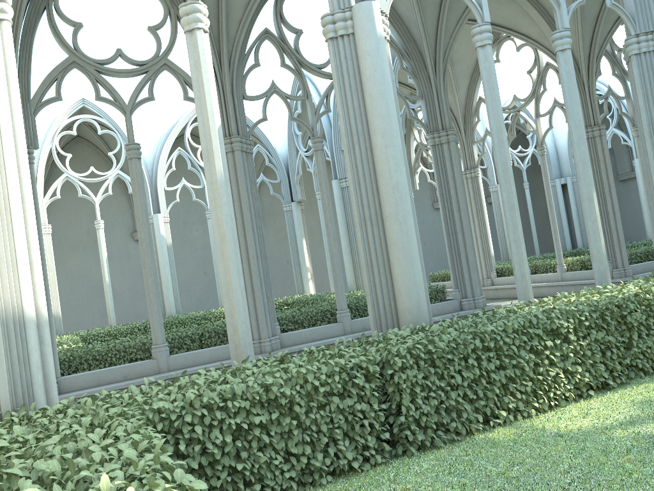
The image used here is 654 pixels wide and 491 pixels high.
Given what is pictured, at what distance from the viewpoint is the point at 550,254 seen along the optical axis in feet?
76.7

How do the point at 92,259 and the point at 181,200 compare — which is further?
the point at 181,200

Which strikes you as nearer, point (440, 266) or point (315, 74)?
point (315, 74)

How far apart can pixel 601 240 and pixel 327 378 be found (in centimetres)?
450

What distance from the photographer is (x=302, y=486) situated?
3.94m

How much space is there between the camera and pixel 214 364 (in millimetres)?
9082

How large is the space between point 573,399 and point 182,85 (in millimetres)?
7762

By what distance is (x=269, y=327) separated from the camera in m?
9.64

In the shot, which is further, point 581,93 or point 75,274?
point 75,274

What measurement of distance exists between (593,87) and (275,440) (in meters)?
13.1

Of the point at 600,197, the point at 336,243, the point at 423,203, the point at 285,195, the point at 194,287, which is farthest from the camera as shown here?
the point at 423,203

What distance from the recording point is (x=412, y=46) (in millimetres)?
11786

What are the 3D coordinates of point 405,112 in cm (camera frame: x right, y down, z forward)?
(179, -304, 1293)

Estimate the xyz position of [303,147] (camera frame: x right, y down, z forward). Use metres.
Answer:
(-0.75, -3.14, 18.14)

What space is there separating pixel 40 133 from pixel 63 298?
5948 mm

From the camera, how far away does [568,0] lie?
13056 millimetres

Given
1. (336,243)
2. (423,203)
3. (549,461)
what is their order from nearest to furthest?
(549,461) → (336,243) → (423,203)

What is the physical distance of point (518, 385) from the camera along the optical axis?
473 cm

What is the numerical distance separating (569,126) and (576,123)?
3.3 inches

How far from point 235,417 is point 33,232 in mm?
2097

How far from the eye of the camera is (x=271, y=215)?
23.6 meters

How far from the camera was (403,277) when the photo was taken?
535 cm

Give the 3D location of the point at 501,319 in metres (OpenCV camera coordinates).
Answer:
(1.53, 0.65, 4.99)
